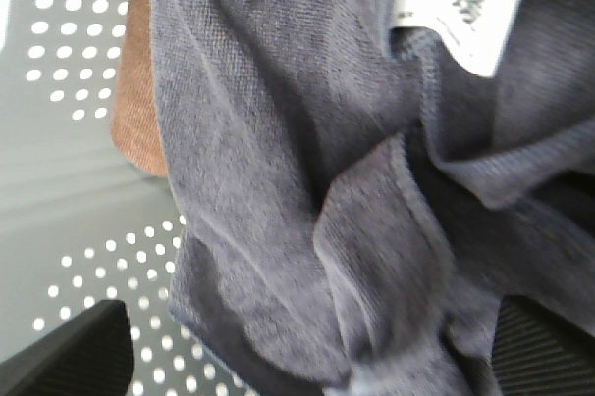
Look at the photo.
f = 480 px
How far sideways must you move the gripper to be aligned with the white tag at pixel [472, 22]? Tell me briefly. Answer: 3.7 cm to the right.
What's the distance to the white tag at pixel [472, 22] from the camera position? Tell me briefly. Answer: It's 11.0 cm away.
